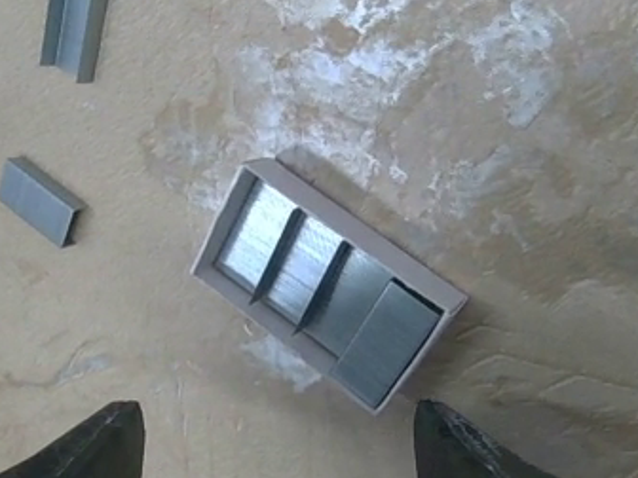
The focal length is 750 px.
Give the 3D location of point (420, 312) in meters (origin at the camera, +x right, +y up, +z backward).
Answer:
(0.020, -0.015, -0.149)

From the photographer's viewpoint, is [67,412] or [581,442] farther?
[67,412]

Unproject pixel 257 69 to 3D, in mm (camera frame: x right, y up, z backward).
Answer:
(-14, 37, -168)

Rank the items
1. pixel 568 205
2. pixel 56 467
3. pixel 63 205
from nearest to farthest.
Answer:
1. pixel 56 467
2. pixel 568 205
3. pixel 63 205

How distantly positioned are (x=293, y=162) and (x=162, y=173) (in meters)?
0.04

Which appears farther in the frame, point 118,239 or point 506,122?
point 118,239

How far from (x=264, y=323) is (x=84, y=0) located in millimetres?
88

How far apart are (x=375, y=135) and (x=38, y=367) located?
0.420 feet

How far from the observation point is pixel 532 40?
14.3 centimetres

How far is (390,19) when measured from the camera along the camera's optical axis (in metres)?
0.15

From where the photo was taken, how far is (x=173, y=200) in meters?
0.18

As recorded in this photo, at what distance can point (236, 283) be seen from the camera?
0.17 m

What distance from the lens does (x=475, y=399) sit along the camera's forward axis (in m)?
0.16

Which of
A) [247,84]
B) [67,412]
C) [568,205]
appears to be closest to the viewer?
[568,205]

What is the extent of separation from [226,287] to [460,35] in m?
0.07

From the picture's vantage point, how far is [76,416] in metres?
0.22

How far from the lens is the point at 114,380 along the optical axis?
0.677 ft

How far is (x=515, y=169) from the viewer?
0.15 m

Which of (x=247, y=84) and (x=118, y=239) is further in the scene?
(x=118, y=239)

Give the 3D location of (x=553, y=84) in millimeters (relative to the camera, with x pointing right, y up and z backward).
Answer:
(43, 28, -143)

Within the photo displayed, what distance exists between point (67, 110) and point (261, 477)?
0.11 meters

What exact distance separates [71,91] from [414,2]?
91 millimetres

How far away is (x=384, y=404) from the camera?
171 millimetres
